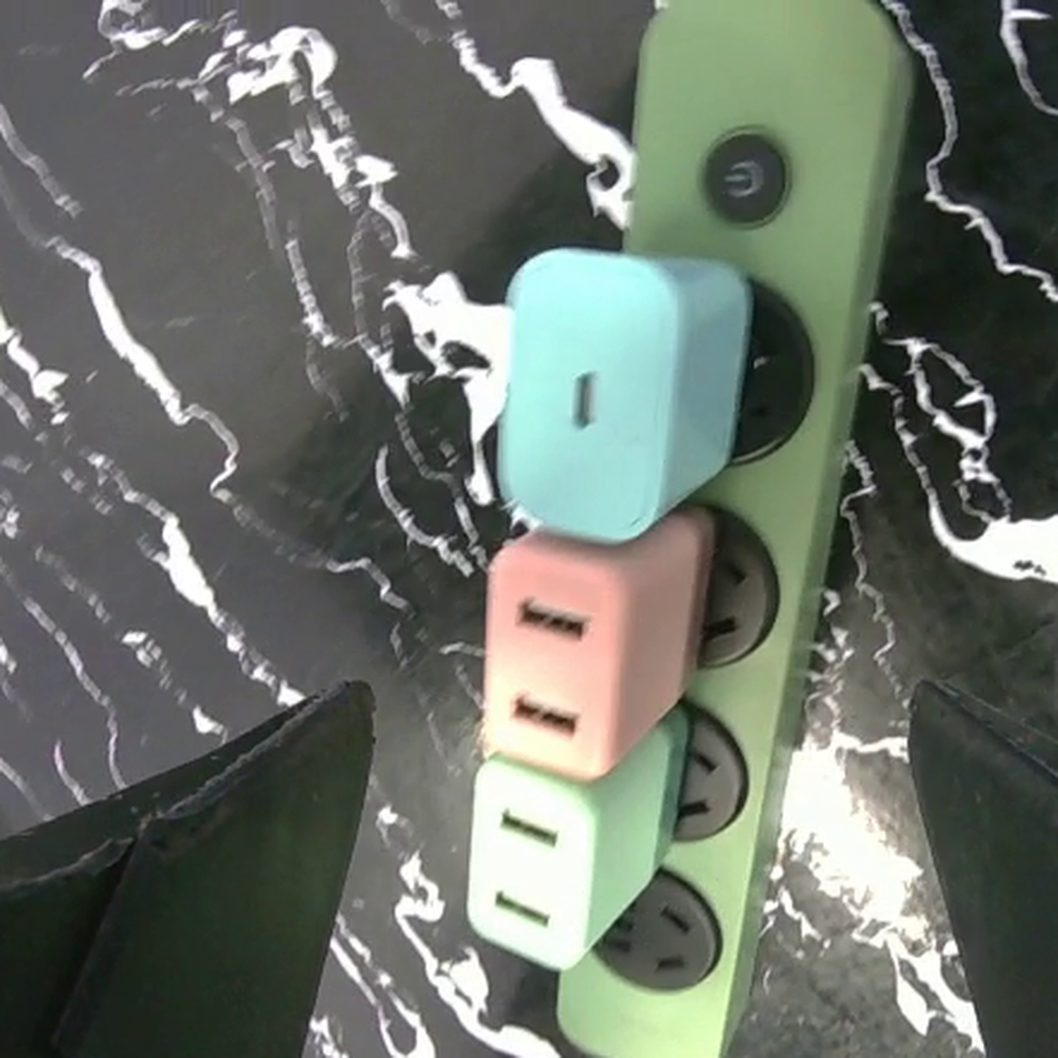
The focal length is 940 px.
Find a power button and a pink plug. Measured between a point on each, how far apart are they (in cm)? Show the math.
Power button: pixel (745, 178), depth ~ 16.9 cm
Pink plug: pixel (592, 659), depth ~ 15.4 cm
Gap in the image plane ~ 9.0 cm
Depth gap = 16.9 - 15.4 = 1.5 cm
Straight-line distance = sqrt(gap in the image plane**2 + depth gap**2) = sqrt(9.0**2 + 1.5**2) = 9.1 cm
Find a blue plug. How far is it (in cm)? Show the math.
Pixel: (621, 396)
Edge pixels: (610, 542), (634, 256)
Span in the image = sqrt((634 - 610)**2 + (542 - 256)**2) = 287 px
True span ~ 4.3 cm
Distance from the camera = focal length * true span / span in the image = 940 * 4.3 / 287 = 14.1 cm
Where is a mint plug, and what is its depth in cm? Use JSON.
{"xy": [568, 862], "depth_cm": 16.9}
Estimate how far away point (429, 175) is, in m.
0.222
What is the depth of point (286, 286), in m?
0.244
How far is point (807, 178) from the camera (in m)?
0.166
